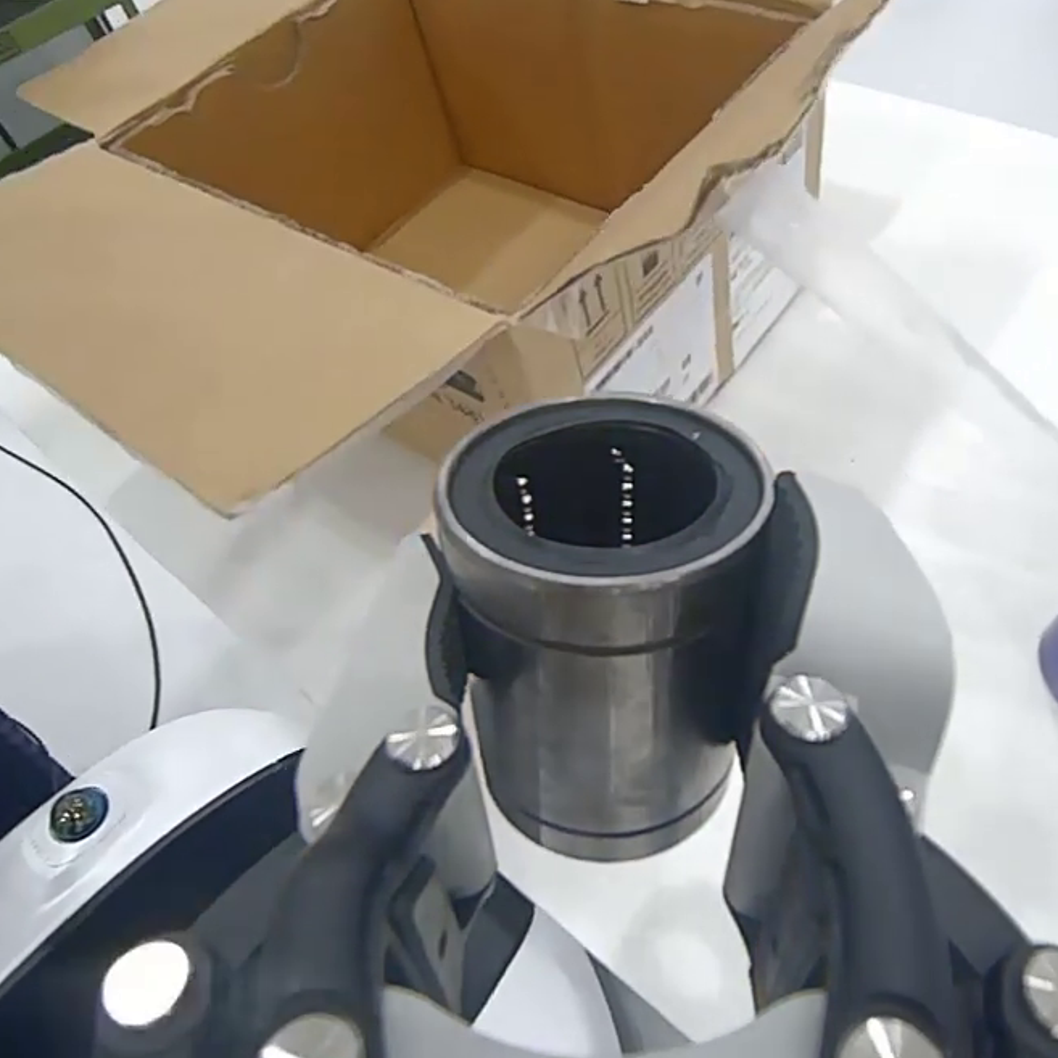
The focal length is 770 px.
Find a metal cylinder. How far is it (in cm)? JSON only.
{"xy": [577, 733], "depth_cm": 11.1}
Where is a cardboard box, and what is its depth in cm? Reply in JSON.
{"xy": [363, 177], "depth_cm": 53.1}
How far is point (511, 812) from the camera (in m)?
0.13
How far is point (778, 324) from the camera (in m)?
0.47
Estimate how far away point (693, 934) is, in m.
0.31
